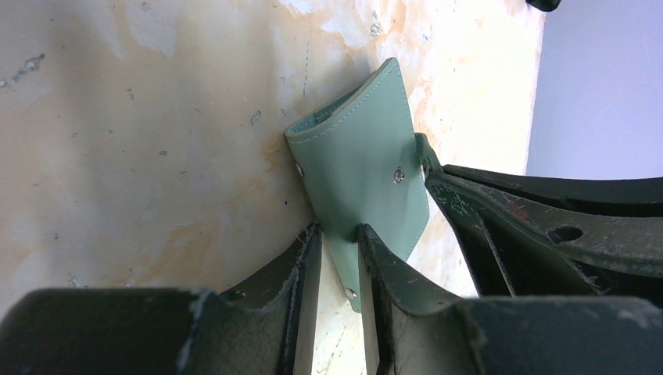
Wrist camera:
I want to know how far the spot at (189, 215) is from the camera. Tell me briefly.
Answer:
The depth is 10.6cm.
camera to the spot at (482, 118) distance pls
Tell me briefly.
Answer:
It's about 32.2cm away.
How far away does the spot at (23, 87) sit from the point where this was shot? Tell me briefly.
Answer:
It's about 7.2cm away.
